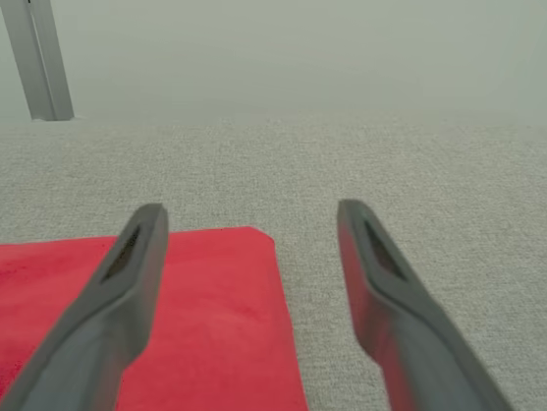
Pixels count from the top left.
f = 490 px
Operator: How far into the scene is point [321, 83], counting from the camera? Reply in plain English.
Robot: Close to 30.1 inches.
Operator: Kindly provide the distance between point [393, 143] and point [117, 154]. Reply in plain English.
Robot: Looks like 9.3 inches.
Operator: For point [298, 68] and point [393, 143], which is farther from the camera? Reply in plain English.
Robot: That's point [298, 68].
Operator: Find the distance between point [117, 154] and the camera. Reply in plain English.
Robot: I'd estimate 15.3 inches.
Operator: i need the depth for point [281, 359]
Reply in plain English.
Robot: Roughly 8.1 inches.
